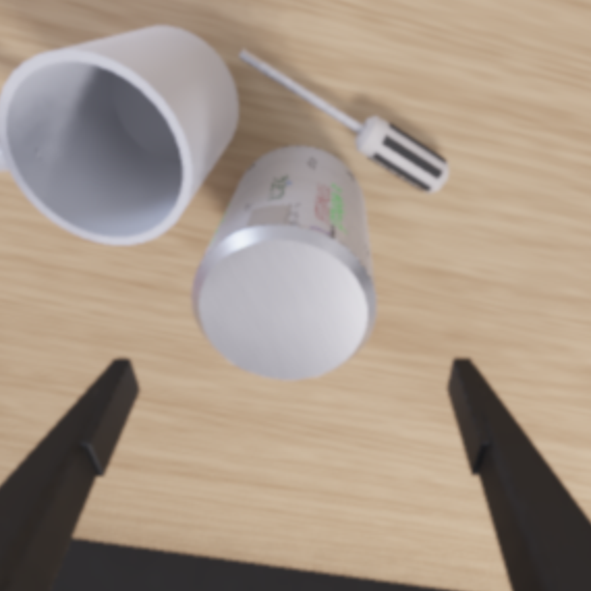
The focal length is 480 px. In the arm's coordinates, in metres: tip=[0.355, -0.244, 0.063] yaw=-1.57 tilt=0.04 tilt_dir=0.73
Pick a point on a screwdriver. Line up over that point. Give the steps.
Screwdriver: at (376, 137)
Spot straight below the gripper: (300, 311)
Error right in the image ≈ 0.032 m
Error up in the image ≈ 0.042 m
Image right, in the arm's axes = (cos(yaw), sin(yaw)) = (cos(-1.57), sin(-1.57)) = (0.001, -1.000)
Image up, in the arm's axes = (-sin(yaw), cos(yaw)) = (1.000, 0.001)
Move = error right × image right + error up × image up = 0.032 × (0.001, -1.000) + 0.042 × (1.000, 0.001) = (0.042, -0.032) m
Target = tip + move = (0.355, -0.244) + (0.042, -0.032) = (0.397, -0.276) m
Distance to move = √(0.042² + (-0.032)²) = 0.053 m
Lined up to begin with (within 0.02 m)? 0.053 ≥ 0.02, so no
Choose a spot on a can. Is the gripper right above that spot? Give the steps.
Can: at (289, 268)
Spot straight below the gripper: (300, 311)
Error right in the image ≈ -0.004 m
Error up in the image ≈ 0.019 m
Image right, in the arm's axes = (cos(yaw), sin(yaw)) = (cos(-1.57), sin(-1.57)) = (0.001, -1.000)
Image up, in the arm's axes = (-sin(yaw), cos(yaw)) = (1.000, 0.001)
Move = error right × image right + error up × image up = -0.004 × (0.001, -1.000) + 0.019 × (1.000, 0.001) = (0.019, 0.004) m
Target = tip + move = (0.355, -0.244) + (0.019, 0.004) = (0.374, -0.240) m
Distance to move = √(0.019² + 0.004²) = 0.019 m
Lined up (within 0.02 m)? 0.019 < 0.02, so yes
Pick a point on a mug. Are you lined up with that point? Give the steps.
Mug: at (113, 131)
Spot straight below the gripper: (300, 311)
Error right in the image ≈ -0.098 m
Error up in the image ≈ 0.044 m
Image right, in the arm's axes = (cos(yaw), sin(yaw)) = (cos(-1.57), sin(-1.57)) = (0.001, -1.000)
Image up, in the arm's axes = (-sin(yaw), cos(yaw)) = (1.000, 0.001)
Move = error right × image right + error up × image up = -0.098 × (0.001, -1.000) + 0.044 × (1.000, 0.001) = (0.044, 0.098) m
Target = tip + move = (0.355, -0.244) + (0.044, 0.098) = (0.399, -0.146) m
Distance to move = √(0.044² + 0.098²) = 0.107 m
Lined up (within 0.02 m)? 0.107 ≥ 0.02, so no
